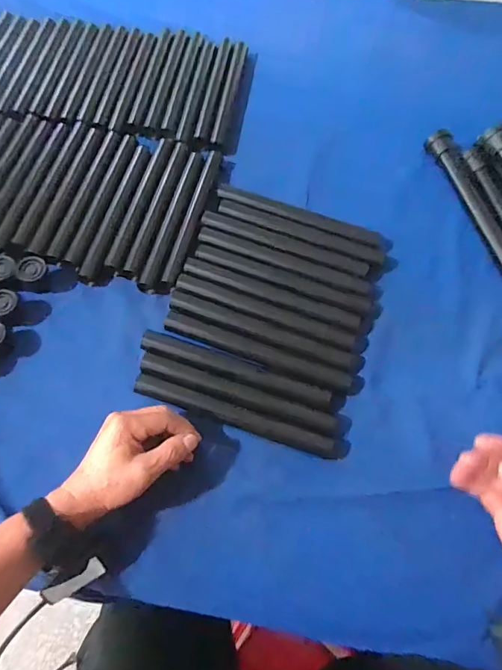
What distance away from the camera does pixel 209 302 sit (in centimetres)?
53.5

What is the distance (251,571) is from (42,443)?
0.27 metres

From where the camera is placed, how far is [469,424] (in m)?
0.48

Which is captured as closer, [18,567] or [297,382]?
[18,567]

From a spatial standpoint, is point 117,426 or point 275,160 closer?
point 117,426

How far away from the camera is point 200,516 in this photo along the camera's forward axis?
0.43 metres

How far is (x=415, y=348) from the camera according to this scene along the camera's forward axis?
525 millimetres

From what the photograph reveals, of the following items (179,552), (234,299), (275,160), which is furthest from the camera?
(275,160)

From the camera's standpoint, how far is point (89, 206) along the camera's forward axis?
0.58 m

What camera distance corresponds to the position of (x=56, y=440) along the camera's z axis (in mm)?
483

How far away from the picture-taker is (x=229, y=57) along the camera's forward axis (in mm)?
733

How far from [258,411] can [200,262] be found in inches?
8.03

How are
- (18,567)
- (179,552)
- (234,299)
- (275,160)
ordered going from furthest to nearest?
1. (275,160)
2. (234,299)
3. (179,552)
4. (18,567)

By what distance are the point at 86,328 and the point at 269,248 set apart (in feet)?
0.84

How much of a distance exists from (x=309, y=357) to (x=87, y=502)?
0.920 feet

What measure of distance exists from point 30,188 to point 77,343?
0.24 meters

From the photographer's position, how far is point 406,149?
2.235 feet

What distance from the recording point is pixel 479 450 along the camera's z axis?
0.41 metres

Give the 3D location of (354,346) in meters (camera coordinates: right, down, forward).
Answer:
(0.117, 0.015, 0.501)

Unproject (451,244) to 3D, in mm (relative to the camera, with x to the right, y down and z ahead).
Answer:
(263, -117, 597)

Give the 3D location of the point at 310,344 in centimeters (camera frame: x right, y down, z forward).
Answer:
(6.9, 1.3, 51.4)

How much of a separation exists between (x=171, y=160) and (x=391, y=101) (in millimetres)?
371

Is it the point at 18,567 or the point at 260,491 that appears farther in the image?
the point at 260,491
